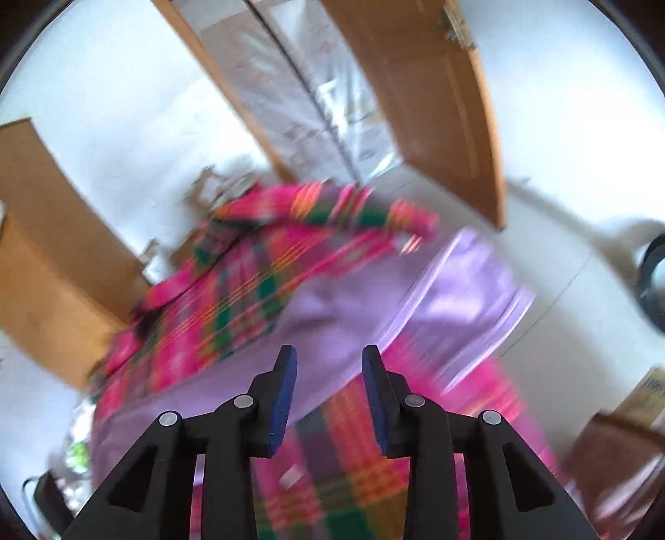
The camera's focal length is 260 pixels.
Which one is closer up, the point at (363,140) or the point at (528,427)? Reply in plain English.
Weighing the point at (363,140) against the point at (528,427) for camera distance, the nearer is the point at (528,427).
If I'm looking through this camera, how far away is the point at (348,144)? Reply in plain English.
The distance between the lens and the point at (348,144) is 155.6 centimeters.
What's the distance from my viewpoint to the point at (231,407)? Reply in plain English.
From the lens, the point at (231,407) is about 7.3 centimeters away.
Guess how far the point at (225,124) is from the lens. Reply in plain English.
Looking through the camera, the point at (225,124) is about 101.5 centimeters away.
